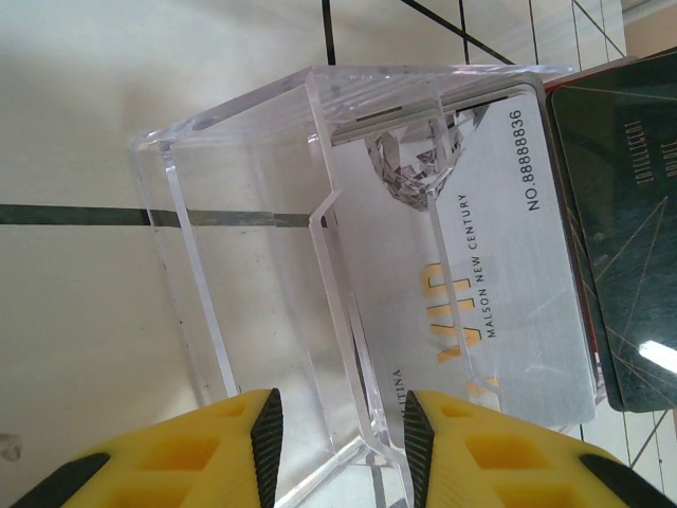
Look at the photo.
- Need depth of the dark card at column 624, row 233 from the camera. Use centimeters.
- Roughly 10.8 centimeters
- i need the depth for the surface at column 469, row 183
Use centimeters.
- Roughly 10.5 centimeters
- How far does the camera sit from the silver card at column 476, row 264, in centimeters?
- Roughly 10.7 centimeters
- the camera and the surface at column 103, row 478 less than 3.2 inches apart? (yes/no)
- Yes
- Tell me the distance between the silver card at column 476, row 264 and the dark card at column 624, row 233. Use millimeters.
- Roughly 40 millimeters
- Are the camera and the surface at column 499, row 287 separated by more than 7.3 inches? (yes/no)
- No
